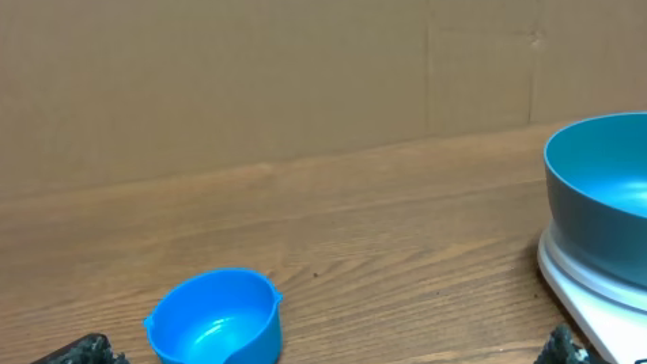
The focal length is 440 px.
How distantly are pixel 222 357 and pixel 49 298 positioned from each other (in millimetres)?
245

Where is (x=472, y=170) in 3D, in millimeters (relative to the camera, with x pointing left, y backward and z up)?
(-176, -518, 13)

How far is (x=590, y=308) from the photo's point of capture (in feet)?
0.93

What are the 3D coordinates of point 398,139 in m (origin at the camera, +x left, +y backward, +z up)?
(-0.106, -0.620, 0.059)

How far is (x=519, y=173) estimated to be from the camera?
0.50 meters

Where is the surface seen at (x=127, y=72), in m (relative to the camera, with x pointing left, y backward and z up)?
(0.243, -0.557, 0.135)

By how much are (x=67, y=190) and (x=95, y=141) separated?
0.291 feet

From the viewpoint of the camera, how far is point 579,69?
595mm

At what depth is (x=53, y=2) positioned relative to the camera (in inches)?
20.39

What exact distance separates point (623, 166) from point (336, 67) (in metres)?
0.34

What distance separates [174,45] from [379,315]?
0.41 metres

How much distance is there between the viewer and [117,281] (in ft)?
1.35

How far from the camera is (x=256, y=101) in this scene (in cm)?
58.5

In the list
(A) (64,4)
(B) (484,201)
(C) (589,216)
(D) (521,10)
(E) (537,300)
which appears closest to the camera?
(C) (589,216)

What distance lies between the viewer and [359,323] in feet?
1.07

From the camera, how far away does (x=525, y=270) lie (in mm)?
353

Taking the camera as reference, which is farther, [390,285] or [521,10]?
[521,10]

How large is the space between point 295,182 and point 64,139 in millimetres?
312

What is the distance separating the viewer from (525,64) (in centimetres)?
58.7

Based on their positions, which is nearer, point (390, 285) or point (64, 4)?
point (390, 285)

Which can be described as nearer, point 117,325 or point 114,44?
point 117,325

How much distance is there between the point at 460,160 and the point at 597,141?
0.20m

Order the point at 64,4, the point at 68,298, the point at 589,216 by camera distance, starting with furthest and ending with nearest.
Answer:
the point at 64,4
the point at 68,298
the point at 589,216
